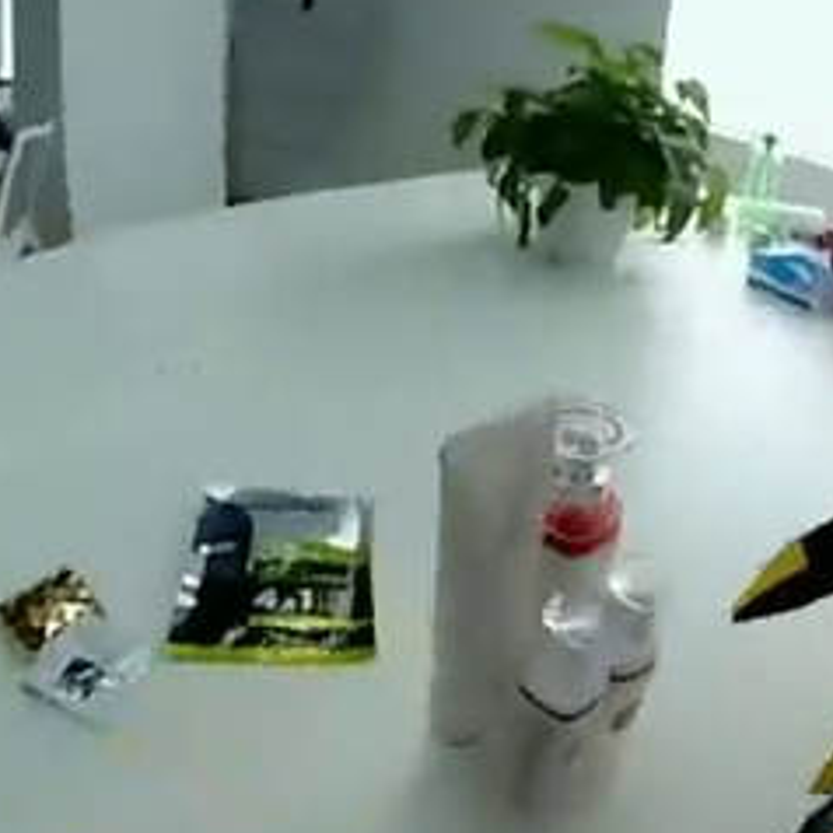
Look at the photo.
Operator: Which direction should the potted plant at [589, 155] be pushed, toward the camera or away from the camera, so it ends up the same distance from the lens as the small gold packet at [54, 603]?
Robot: toward the camera
Operator: If the potted plant were put where the bottle at [565, 663] is and the bottle at [565, 663] where the potted plant is, would the bottle at [565, 663] be moving toward the camera?
Robot: no
Operator: Seen by the camera, which item is not farther right, the potted plant or the green packet at [271, 593]?
Robot: the green packet
Operator: If you numbered the green packet at [271, 593] and the potted plant from right to left, which would get number 1: the green packet at [271, 593] or the potted plant?
Robot: the potted plant
Operator: With a depth crop keeping only points closer than some threshold, which of the green packet at [271, 593] or the bottle at [565, 663] could be kept while the other is removed?
Robot: the bottle
Operator: Rotating the image by a full turn, which half holds the bottle at [565, 663], left or right?
Robot: right
